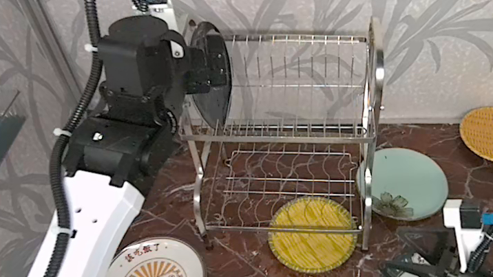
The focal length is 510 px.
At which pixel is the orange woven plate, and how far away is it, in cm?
(491, 133), 123.1 cm
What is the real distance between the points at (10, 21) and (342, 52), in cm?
67.3
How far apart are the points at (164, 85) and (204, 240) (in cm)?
54.2
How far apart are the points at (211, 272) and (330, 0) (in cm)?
60.0
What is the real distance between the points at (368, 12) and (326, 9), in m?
0.091
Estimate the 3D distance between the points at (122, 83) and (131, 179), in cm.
9.6
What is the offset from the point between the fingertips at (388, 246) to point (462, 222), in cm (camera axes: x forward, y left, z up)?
-7.4, -8.5, 4.3
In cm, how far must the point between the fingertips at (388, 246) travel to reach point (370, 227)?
22.4
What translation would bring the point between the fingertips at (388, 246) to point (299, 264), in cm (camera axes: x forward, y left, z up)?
24.4, 13.6, -7.3
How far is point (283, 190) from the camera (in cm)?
112.8
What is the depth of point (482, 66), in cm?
117.7
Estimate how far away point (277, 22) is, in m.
1.077
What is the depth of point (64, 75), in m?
1.121
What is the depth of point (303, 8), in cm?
105.5
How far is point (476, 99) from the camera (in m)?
1.252
